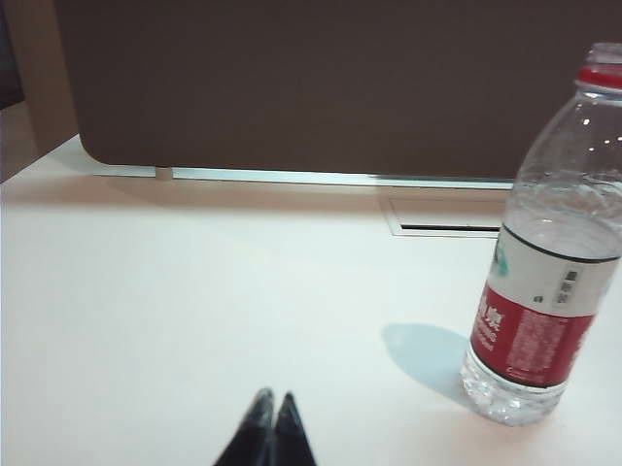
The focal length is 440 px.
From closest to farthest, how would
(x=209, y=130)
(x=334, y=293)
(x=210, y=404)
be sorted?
(x=210, y=404)
(x=334, y=293)
(x=209, y=130)

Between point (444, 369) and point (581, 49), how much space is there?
46.3 cm

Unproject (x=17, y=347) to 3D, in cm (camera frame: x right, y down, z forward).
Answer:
(-22.4, 8.4, 32.8)

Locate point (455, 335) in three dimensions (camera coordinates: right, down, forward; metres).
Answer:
(0.113, 0.084, 0.366)

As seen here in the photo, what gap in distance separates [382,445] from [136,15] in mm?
523

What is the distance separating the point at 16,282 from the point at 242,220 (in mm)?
231

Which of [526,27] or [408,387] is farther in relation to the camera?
[526,27]

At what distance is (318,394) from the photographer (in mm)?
304

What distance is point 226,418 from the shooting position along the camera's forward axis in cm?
28.3

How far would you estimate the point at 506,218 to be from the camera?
0.253 meters

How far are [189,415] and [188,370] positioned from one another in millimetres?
39

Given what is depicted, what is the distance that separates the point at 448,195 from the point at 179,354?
1.468ft

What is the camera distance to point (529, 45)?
0.549 meters

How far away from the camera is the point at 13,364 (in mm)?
313

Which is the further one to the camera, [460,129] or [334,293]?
[460,129]

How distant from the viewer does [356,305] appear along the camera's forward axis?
0.396 metres

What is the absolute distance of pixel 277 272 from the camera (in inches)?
17.18

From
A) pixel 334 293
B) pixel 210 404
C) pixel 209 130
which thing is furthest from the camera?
pixel 209 130

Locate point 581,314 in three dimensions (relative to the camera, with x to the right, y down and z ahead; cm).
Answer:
(14.4, 4.4, 24.3)

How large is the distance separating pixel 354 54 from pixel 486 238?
0.907ft

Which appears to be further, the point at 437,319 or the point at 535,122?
the point at 535,122

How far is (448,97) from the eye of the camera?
1.908 ft

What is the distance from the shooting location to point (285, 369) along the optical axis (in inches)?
12.69
